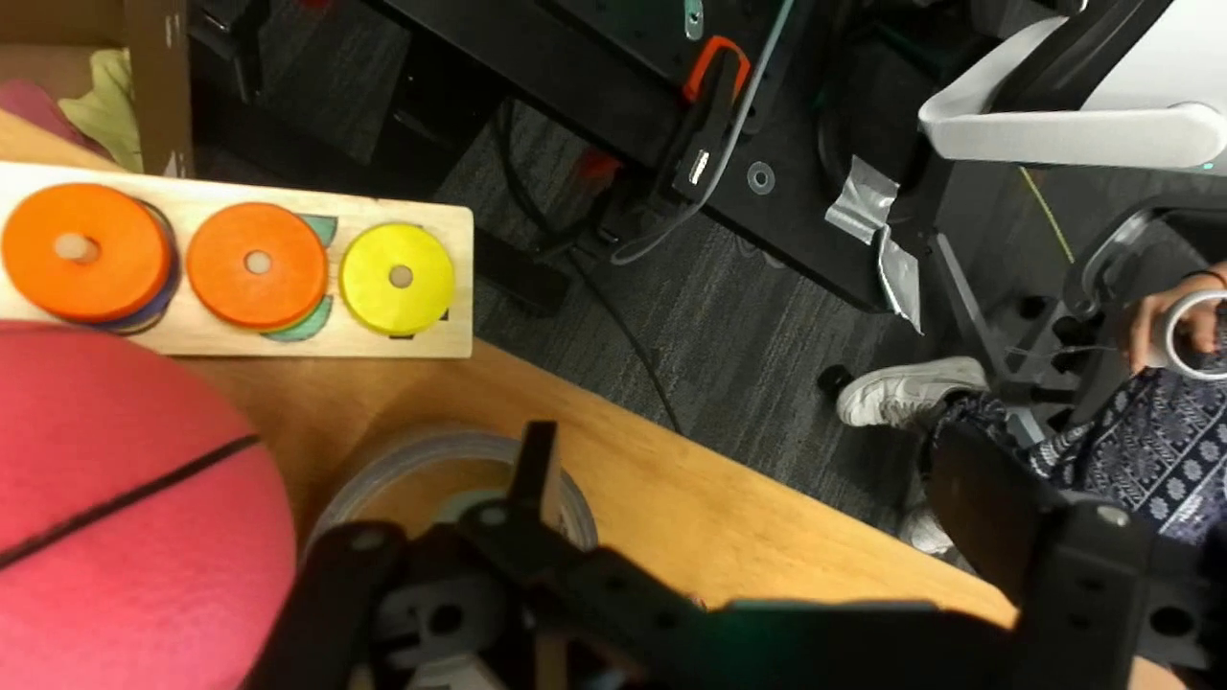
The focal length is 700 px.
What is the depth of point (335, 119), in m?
1.059
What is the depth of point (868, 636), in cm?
9.0
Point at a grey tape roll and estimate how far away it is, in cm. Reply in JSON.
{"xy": [424, 448], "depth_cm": 20.7}
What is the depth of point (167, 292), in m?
0.206
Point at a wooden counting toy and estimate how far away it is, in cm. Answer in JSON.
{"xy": [202, 266], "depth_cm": 19.8}
